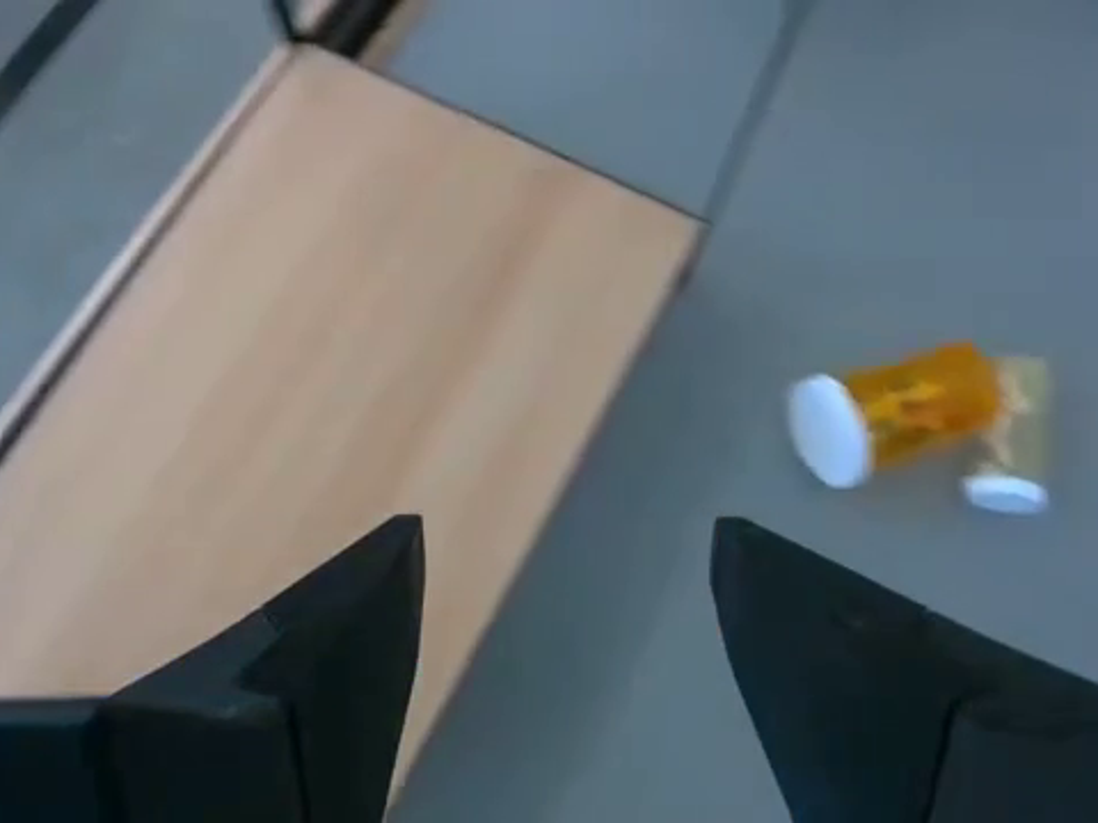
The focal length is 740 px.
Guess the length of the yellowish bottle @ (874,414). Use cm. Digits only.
8.0

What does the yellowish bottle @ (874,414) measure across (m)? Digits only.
0.038

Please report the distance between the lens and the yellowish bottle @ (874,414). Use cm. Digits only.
28.2

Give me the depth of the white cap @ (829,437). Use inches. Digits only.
11.4

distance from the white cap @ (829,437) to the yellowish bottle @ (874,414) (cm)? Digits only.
1.8

